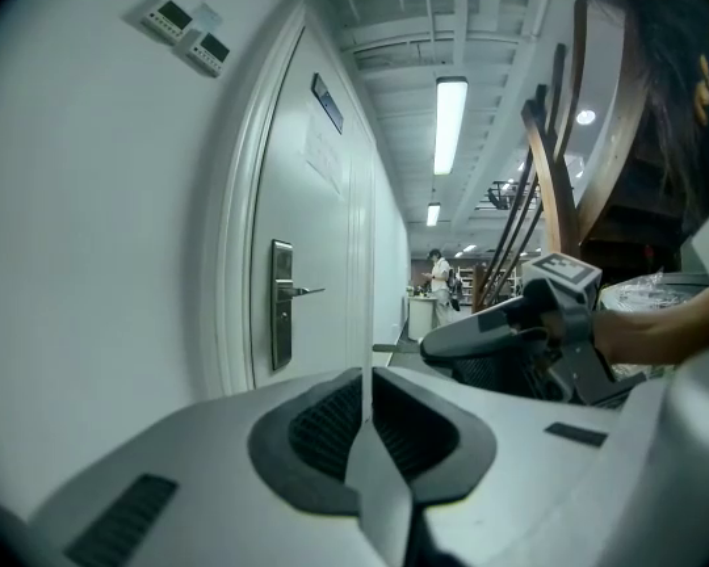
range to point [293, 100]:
458 millimetres.
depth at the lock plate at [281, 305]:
486 millimetres.
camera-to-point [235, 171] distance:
319 millimetres.
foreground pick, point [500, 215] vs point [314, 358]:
Point [314, 358].
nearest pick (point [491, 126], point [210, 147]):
Point [210, 147].
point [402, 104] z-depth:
1315 millimetres.
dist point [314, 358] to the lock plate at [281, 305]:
273 millimetres.
